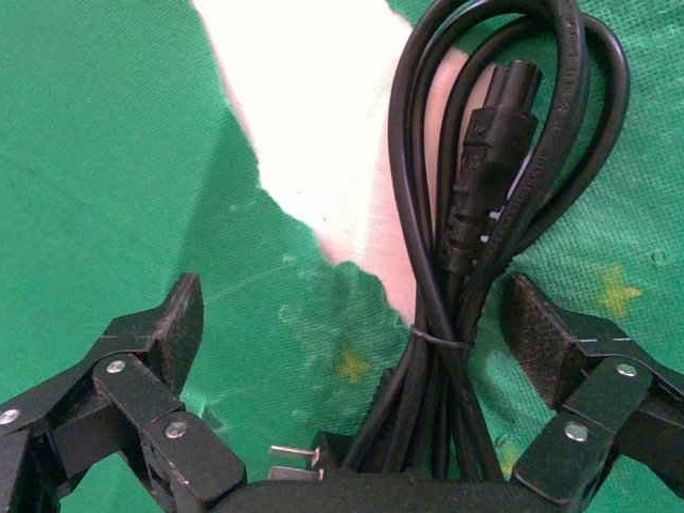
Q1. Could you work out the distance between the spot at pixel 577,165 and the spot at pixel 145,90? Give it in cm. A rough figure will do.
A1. roughly 16 centimetres

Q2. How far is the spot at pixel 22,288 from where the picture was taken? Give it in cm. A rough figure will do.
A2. Somewhere near 22 centimetres.

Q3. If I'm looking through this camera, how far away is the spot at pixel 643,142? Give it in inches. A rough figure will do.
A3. Looks like 5 inches.

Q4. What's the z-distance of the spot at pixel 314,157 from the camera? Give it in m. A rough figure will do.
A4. Approximately 0.16 metres.

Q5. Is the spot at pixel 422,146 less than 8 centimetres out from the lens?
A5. nope

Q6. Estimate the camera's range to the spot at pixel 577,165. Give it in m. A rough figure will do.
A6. It's roughly 0.14 metres from the lens.

